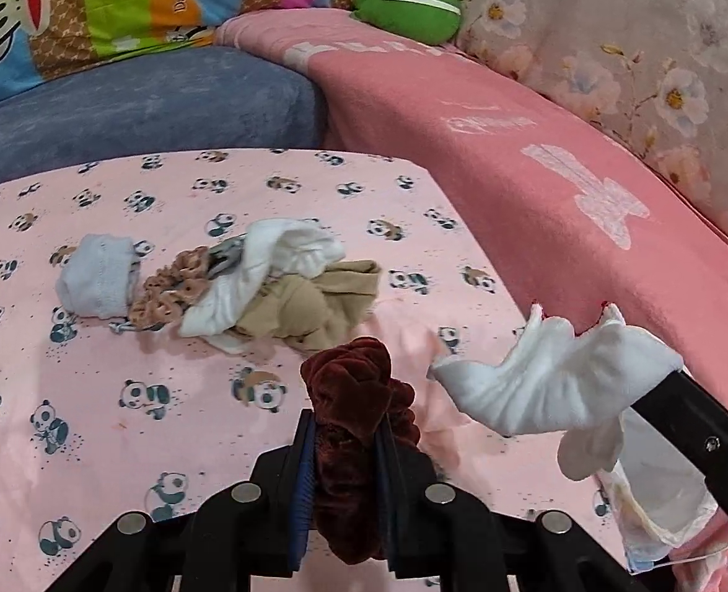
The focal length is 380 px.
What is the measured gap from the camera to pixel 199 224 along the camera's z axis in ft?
1.019

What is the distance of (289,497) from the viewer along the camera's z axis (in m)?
0.076

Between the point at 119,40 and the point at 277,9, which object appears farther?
the point at 277,9

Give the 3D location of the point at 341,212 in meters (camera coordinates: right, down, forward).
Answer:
(-0.021, -0.082, 0.366)

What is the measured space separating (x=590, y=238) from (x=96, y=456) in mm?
533

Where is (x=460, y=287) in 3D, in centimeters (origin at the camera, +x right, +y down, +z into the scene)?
(8.7, -0.8, 33.7)

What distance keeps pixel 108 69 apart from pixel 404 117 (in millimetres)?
651

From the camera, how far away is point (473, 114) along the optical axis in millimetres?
550

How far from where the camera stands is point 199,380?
0.222 m

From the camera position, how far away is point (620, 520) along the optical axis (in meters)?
0.216

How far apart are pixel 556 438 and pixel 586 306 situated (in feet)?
0.809

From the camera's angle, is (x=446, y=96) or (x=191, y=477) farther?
(x=446, y=96)

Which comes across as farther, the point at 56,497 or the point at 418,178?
the point at 418,178

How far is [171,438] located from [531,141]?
0.638 meters

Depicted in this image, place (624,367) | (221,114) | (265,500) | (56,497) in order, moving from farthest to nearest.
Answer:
1. (221,114)
2. (56,497)
3. (624,367)
4. (265,500)

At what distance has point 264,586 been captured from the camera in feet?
0.505

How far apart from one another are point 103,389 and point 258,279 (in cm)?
12.8

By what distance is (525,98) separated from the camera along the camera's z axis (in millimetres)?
788

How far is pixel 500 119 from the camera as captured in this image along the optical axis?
59.7cm

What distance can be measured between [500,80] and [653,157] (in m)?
0.469

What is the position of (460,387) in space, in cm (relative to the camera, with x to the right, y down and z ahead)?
(3.4, 3.2, 12.9)

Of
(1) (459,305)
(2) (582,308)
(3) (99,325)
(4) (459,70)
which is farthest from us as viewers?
(4) (459,70)

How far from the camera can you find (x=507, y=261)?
507mm
